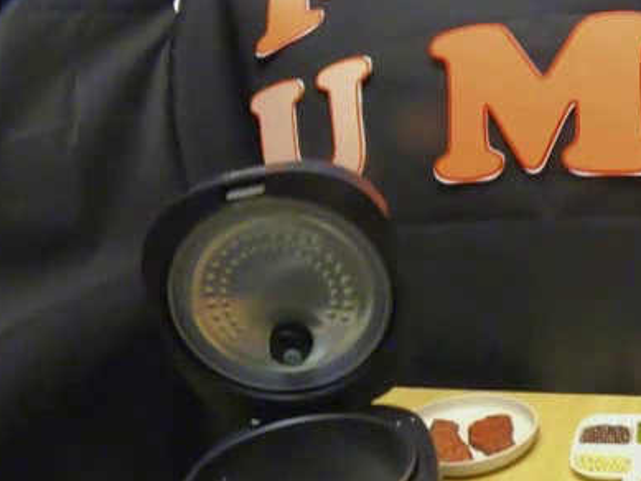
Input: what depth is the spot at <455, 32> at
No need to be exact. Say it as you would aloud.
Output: eighty-four centimetres
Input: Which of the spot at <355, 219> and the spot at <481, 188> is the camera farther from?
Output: the spot at <481, 188>
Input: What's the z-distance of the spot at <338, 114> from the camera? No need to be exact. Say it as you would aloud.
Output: ninety-nine centimetres
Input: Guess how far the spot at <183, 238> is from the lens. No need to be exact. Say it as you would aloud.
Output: forty-five centimetres
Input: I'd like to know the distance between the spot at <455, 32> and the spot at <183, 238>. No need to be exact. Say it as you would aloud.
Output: sixty-three centimetres
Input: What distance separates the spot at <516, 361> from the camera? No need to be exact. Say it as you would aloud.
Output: eighty-three centimetres
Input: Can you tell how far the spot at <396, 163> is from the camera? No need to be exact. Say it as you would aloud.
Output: ninety-three centimetres
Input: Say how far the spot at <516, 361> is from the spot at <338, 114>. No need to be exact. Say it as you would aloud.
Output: sixty-one centimetres
